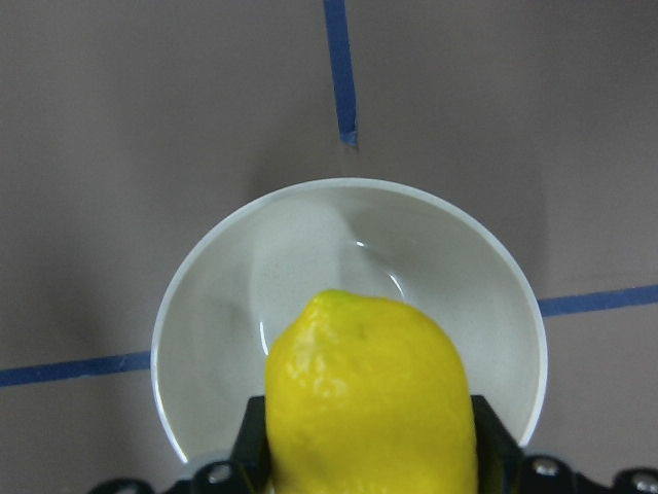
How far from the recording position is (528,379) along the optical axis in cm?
19.6

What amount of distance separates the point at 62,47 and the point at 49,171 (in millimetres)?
62

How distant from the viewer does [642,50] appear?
0.742 ft

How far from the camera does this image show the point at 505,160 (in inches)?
9.36

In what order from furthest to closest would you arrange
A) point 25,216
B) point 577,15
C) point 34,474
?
point 34,474
point 25,216
point 577,15

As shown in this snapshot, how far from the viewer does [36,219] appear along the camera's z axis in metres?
0.251

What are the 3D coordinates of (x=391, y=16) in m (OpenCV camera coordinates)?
(0.028, -0.109, 0.227)

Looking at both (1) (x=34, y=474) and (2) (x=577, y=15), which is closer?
(2) (x=577, y=15)

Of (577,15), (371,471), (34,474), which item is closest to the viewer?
(371,471)

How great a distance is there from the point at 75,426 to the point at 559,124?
1.015 feet

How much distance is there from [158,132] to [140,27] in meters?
0.050

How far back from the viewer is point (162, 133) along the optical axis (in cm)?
24.0

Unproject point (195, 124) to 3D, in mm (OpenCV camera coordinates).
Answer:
(-68, -61, 239)

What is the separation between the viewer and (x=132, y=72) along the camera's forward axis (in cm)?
23.5

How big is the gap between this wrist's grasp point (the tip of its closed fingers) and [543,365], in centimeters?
7.8

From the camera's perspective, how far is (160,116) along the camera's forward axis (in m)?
0.239

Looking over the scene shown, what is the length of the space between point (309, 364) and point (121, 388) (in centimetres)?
18.1

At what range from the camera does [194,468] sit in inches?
4.33

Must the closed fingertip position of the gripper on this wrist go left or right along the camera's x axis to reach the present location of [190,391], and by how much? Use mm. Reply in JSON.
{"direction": "left", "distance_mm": 72}

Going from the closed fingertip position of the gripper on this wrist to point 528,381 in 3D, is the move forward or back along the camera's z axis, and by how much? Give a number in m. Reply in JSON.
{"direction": "forward", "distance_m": 0.035}

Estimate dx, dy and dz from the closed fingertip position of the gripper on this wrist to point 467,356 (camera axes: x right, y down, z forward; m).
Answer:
(0.055, -0.004, 0.073)

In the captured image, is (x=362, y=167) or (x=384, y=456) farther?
(x=362, y=167)

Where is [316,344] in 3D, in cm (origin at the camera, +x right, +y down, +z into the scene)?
(-0.4, 2.8, 13.8)

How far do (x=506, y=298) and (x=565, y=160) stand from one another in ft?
0.275

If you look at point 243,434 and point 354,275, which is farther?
point 354,275

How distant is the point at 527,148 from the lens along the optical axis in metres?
0.237

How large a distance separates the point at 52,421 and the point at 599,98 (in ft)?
1.118
